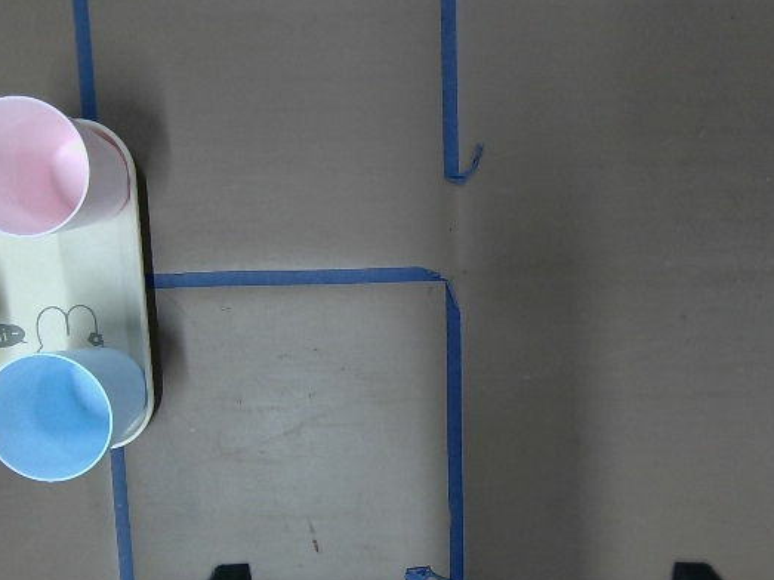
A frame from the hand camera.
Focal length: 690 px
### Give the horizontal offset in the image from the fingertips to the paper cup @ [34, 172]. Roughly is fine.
To line the gripper up with the paper cup @ [34, 172], it needs to move 0.26 metres to the left.

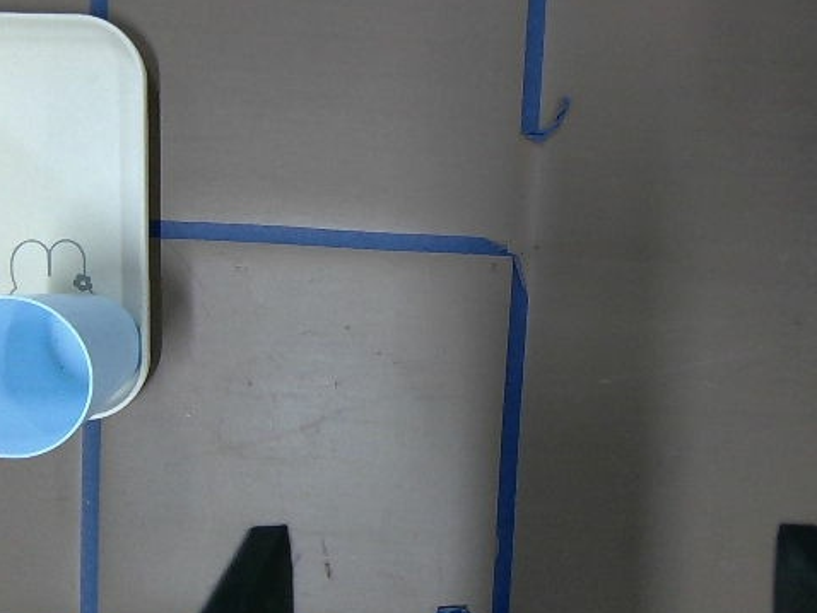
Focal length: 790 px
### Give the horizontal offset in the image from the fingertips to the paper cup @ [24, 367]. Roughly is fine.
To line the gripper up with the paper cup @ [24, 367], it needs to move 0.26 metres to the left.

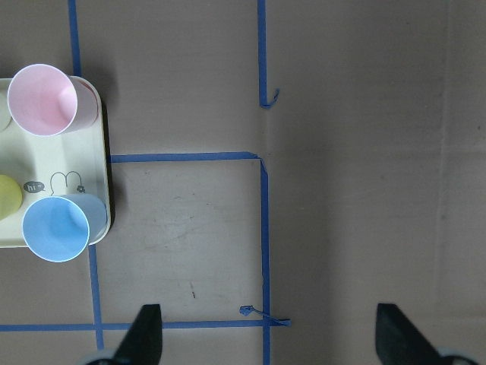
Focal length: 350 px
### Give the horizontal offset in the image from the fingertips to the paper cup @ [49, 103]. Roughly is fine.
To line the gripper up with the paper cup @ [49, 103], it needs to move 0.26 metres to the left.

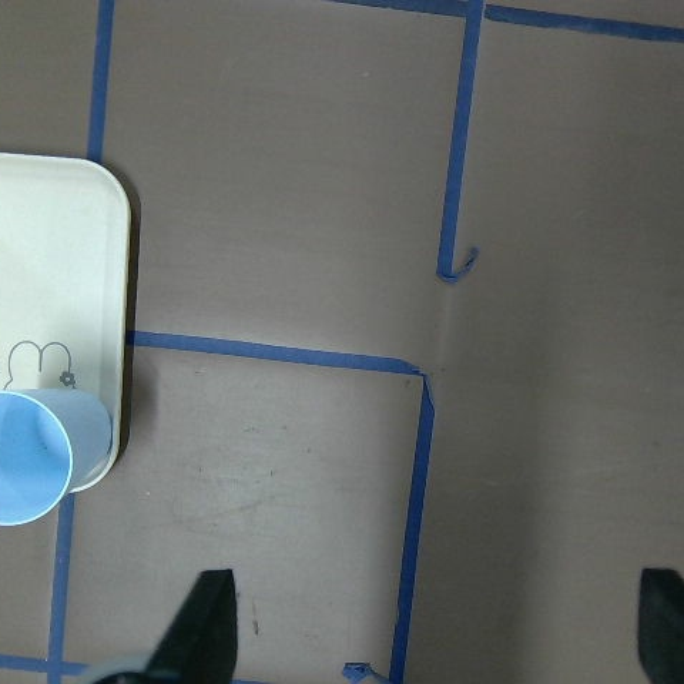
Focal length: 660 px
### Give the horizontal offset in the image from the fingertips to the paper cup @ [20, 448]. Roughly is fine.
To line the gripper up with the paper cup @ [20, 448], it needs to move 0.26 metres to the left.

